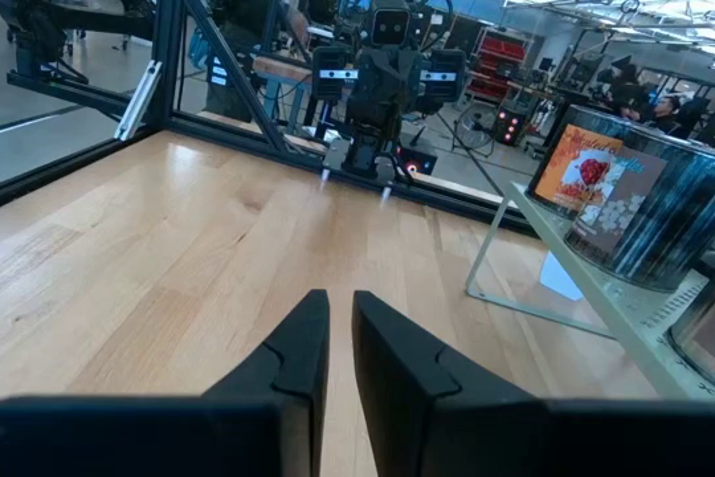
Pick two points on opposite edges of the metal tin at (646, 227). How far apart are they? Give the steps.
Physical span ≈ 9.0 cm
Edge pixels: (617, 277), (695, 148)
Apparent span = √((695 − 617)² + (277 − 148)²) = 151 px
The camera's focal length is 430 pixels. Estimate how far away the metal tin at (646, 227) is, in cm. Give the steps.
Depth = focal length × physical span / apparent span = 430 × 9.0 / 151 = 25.6 cm
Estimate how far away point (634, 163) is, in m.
0.278
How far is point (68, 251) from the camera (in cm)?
39.0
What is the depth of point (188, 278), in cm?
39.9
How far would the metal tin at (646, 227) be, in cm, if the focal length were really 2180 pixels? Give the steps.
Depth = focal length × physical span / apparent span = 2180 × 9.0 / 151 = 129.9 cm
